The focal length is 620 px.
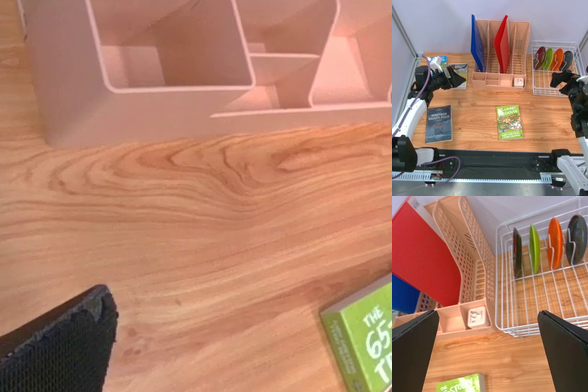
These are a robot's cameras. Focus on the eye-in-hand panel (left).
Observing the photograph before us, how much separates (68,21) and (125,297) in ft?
0.495

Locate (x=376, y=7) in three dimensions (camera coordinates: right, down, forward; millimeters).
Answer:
(125, -129, 417)

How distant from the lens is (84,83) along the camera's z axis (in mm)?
305

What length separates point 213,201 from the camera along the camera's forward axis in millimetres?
404

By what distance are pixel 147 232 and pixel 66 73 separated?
0.344 ft

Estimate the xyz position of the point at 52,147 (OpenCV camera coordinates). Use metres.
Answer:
(-0.077, -0.026, 0.361)

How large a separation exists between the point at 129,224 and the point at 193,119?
0.236 ft

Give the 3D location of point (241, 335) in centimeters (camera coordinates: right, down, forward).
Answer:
(2.9, 8.9, 39.0)

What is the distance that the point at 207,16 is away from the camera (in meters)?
0.354

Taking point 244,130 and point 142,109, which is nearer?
point 142,109

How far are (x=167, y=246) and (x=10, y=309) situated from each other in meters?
0.096

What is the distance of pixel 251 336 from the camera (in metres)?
0.394

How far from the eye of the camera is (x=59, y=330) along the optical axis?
118 millimetres

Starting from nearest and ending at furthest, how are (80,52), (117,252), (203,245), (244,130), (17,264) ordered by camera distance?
(80,52), (17,264), (117,252), (203,245), (244,130)

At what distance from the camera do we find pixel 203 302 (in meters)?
0.383

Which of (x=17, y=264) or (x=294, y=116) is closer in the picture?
(x=17, y=264)

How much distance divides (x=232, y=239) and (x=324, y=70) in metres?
0.145

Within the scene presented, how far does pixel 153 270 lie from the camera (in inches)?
14.69

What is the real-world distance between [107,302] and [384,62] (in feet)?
1.183

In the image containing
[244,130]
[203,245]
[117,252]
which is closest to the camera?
[117,252]

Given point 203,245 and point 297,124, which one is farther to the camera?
point 297,124

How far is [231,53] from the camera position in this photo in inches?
13.40

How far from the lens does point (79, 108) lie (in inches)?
12.50
